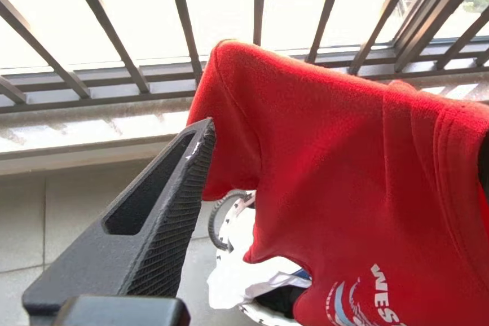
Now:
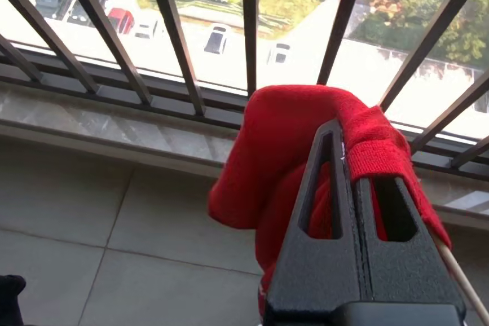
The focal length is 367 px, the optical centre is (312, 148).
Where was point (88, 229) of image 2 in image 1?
[17, 253]
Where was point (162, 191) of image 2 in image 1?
[84, 191]
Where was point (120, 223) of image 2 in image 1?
[50, 235]
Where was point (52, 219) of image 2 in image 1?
out of view
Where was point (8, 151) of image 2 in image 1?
out of view
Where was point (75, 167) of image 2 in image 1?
out of view
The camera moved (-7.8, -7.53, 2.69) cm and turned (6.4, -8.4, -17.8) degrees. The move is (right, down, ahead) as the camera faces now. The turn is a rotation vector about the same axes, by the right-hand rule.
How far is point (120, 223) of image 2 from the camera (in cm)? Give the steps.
In image 1: (50, 235)
Lens distortion: small
With the camera's turn undone = (50, 235) rotated by (-6.4, 8.4, 17.8) degrees = (101, 197)
Parallax in y = 197 − 223 = -26 px
Pixels from centre = 197 − 148 = 49 px
Depth = (focal length × move down − pixels from centre × move ahead) ÷ parallax = (367 × (-7.53) − 49 × 2.69) ÷ (-26) = (-2763.51 − 131.81) ÷ (-26) = -2895.32 ÷ (-26) = 111.4 cm
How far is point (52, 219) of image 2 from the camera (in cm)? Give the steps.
In image 1: out of view, so can't triangulate
Estimated depth ≈ 108.4 cm
